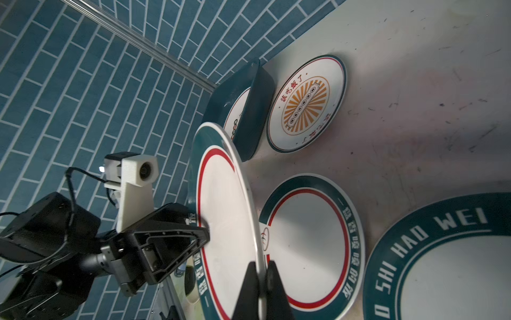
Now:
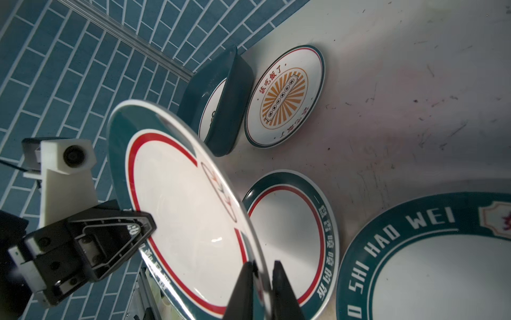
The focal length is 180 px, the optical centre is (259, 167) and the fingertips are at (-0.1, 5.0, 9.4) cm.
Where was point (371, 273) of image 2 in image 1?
[398, 273]
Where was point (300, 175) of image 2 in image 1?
[323, 178]
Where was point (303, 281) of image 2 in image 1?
[328, 281]
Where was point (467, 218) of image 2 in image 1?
[500, 218]
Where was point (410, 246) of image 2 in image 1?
[440, 247]
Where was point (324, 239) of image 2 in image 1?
[349, 240]
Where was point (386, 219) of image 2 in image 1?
[413, 220]
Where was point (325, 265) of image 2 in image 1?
[350, 265]
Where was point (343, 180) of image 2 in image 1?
[367, 182]
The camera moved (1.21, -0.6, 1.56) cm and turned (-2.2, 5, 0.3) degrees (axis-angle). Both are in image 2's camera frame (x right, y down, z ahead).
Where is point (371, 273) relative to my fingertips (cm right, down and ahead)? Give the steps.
Same point in image 1: (398, 273)
Lens distortion: small
With the camera's turn undone = (398, 273) rotated by (2.2, -5, -0.3) degrees = (372, 257)
Disparity in y = 257 - 273 = -16 px
Pixels from centre = 257 - 167 = 90 px
Depth = (focal length × move down - pixels from centre × move ahead) / disparity = (180 × (-0.6) - 90 × 1.56) / (-16) = (-108 - 140.4) / (-16) = -248.4 / (-16) = 15.5 cm
Right of the camera ≈ 9.6 cm
Down from the camera ≈ 8.5 cm
Offset = (right, down, depth) - fingertips = (9.6, 8.5, 15.5) - (-0.1, 5.0, 9.4) = (9.7, 3.5, 6.1) cm
Between the fingers? no
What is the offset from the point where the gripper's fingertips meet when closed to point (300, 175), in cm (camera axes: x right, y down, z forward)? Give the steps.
Same point in image 1: (323, 178)
Lens distortion: small
With the camera's turn undone = (323, 178) rotated by (2.2, -5, -0.3) degrees = (306, 171)
Disparity in x = 306 - 300 = 6 px, too small to triangulate
Depth by eye ≈ 23.8 cm
Right of the camera = (x - centre x) × depth / focal length = (300 - 259) × 23.8 / 180 = 5.4 cm
Down from the camera = (y - centre y) × depth / focal length = (175 - 167) × 23.8 / 180 = 1.1 cm
Offset = (right, down, depth) - fingertips = (5.4, 1.1, 23.8) - (-0.1, 5.0, 9.4) = (5.5, -3.9, 14.4) cm
Between the fingers? no
